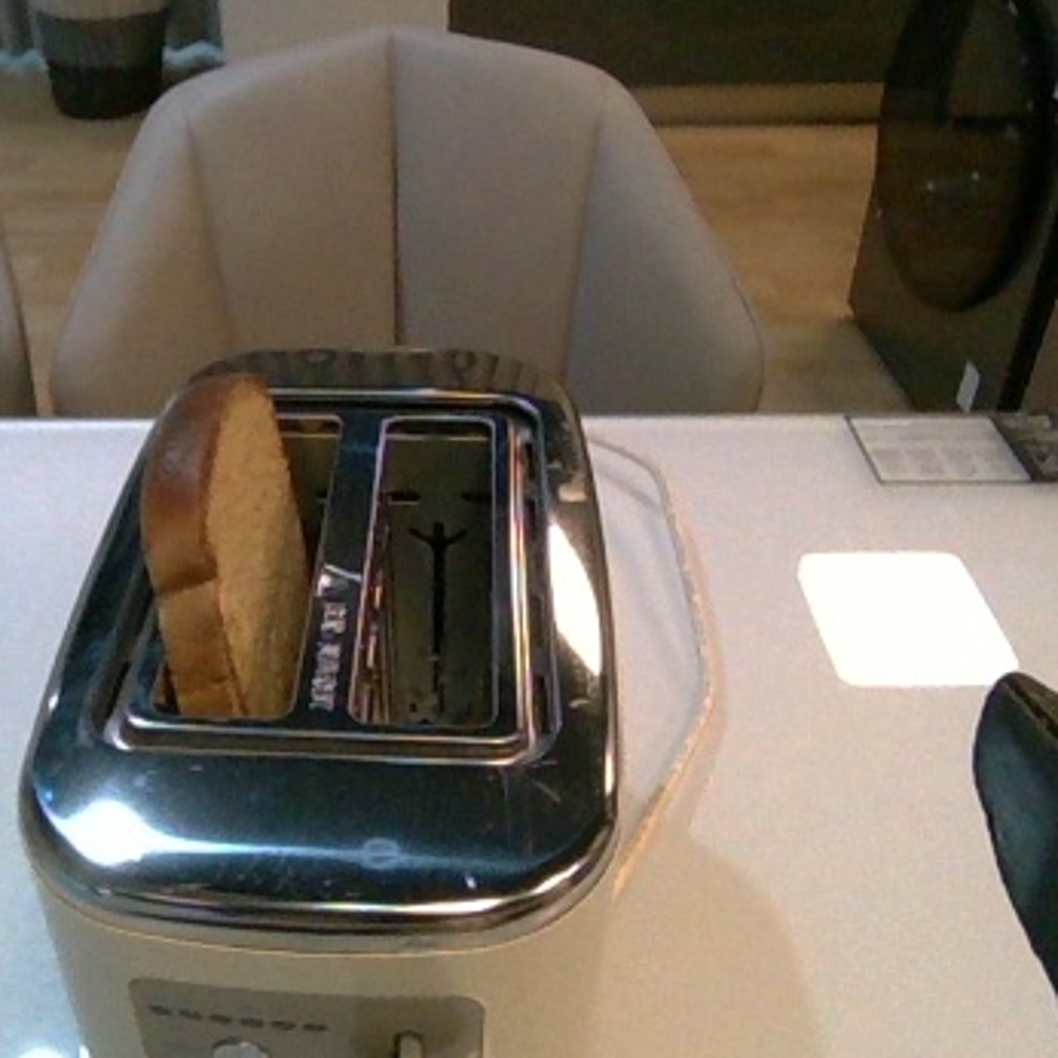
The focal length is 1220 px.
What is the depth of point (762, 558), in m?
0.658
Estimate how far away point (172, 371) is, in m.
0.870
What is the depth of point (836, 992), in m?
0.448
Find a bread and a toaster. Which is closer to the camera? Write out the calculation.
Bread: pixel (221, 512), depth ≈ 33.7 cm
Toaster: pixel (328, 912), depth ≈ 26.6 cm
Depths: 26.6 < 33.7
Answer: toaster
